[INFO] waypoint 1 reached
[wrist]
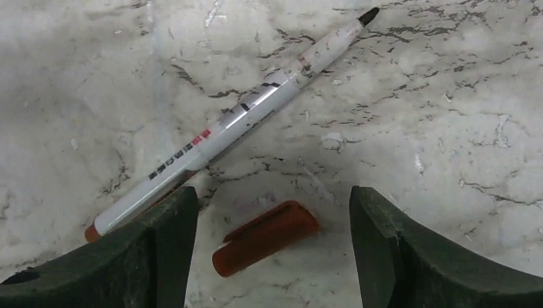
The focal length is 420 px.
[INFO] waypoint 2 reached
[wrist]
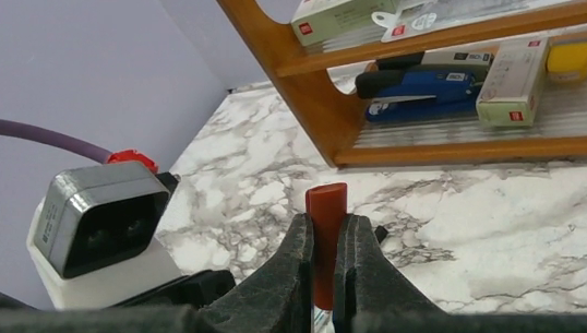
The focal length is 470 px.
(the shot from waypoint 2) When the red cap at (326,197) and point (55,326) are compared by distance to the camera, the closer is point (55,326).
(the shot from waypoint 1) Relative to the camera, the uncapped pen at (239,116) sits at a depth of 144 mm.
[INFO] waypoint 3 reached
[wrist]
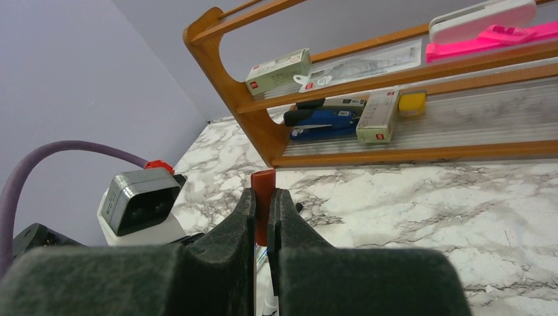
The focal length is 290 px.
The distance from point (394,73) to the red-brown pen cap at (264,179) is 301 mm.
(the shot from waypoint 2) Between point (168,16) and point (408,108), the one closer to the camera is point (408,108).
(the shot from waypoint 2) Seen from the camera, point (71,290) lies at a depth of 202 mm.
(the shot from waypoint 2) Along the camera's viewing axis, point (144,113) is 861 mm out.
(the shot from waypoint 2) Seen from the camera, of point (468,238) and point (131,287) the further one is point (468,238).
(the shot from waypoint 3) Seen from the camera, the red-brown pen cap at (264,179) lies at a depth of 138 mm.
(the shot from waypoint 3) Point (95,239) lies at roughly 673 mm from the camera.
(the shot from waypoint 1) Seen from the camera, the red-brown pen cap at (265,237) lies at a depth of 158 mm.
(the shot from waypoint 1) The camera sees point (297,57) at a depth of 140 mm.
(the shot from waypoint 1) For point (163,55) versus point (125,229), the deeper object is point (163,55).
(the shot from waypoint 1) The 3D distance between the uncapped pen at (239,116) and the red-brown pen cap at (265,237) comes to 47 mm.
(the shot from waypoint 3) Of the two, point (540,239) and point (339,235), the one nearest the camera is point (540,239).
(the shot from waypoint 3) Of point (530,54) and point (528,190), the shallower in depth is point (530,54).
